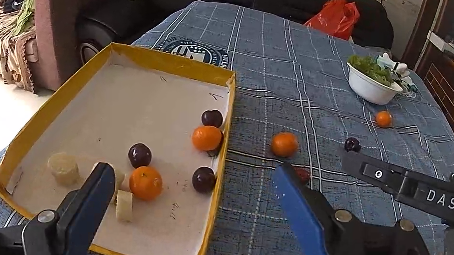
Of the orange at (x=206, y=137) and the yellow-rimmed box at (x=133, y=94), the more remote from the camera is the yellow-rimmed box.
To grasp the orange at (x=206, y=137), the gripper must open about 0.04 m.
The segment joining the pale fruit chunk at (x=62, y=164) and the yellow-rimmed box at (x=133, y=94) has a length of 0.17 m.
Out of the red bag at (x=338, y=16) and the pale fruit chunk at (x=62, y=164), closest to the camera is the pale fruit chunk.
